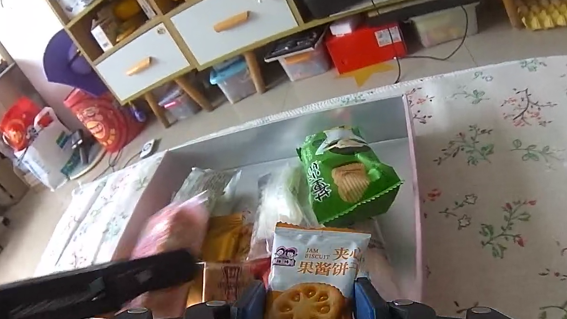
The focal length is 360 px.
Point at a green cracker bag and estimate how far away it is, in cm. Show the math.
Pixel: (346, 177)
Endpoints: (308, 185), (383, 163)
Span in the image = sqrt((383 - 308)**2 + (185 - 163)**2) = 78 px
Real span ~ 4.9 cm
Depth = focal length * real span / span in the image = 360 * 4.9 / 78 = 22.6 cm
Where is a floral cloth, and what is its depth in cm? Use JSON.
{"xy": [550, 182], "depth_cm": 21.8}
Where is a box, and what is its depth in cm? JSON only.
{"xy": [413, 167], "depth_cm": 22.0}
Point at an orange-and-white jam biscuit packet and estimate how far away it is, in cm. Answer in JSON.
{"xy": [315, 292], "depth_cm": 13.0}
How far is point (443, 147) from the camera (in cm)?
28.1
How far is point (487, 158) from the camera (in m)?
0.26
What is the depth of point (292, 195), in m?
0.27
